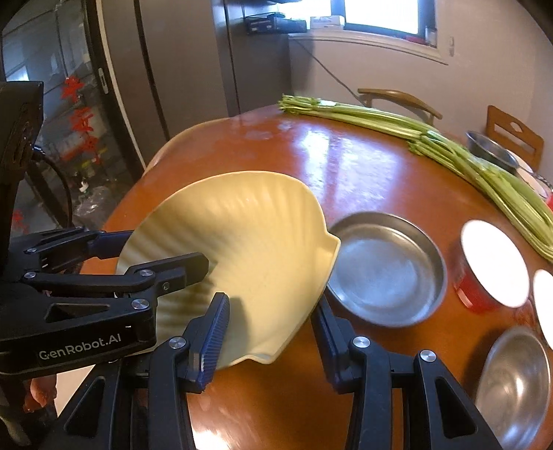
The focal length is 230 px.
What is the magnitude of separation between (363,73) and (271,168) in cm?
115.2

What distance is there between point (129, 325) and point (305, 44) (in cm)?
149.6

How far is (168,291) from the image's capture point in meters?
0.11

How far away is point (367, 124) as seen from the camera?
47.2 cm

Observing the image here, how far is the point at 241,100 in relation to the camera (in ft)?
2.96

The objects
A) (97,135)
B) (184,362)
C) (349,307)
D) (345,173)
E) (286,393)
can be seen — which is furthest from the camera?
(97,135)

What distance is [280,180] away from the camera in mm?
160

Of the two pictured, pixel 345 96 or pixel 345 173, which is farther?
pixel 345 96

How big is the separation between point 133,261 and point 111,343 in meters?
0.10

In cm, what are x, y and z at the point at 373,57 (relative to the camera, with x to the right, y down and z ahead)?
(54.1, -94.5, 93.2)

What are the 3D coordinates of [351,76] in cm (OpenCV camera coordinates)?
(43.8, -87.6, 107.9)

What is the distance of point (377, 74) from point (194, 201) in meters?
1.34

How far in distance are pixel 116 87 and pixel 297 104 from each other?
1.33 meters

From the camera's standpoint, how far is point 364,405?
0.143 feet

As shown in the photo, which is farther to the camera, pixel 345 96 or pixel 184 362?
pixel 345 96

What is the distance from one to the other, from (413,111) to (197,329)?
4.666 ft

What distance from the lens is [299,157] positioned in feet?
1.25

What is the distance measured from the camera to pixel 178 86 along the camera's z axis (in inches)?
33.38

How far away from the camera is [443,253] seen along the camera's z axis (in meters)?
0.22

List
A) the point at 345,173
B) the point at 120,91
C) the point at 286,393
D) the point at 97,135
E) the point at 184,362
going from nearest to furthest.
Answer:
the point at 184,362
the point at 286,393
the point at 345,173
the point at 120,91
the point at 97,135

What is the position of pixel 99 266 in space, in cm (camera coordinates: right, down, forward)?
(-24.1, 5.2, 23.8)

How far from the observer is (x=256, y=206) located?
0.542 ft

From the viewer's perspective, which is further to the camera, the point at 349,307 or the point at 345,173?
the point at 345,173
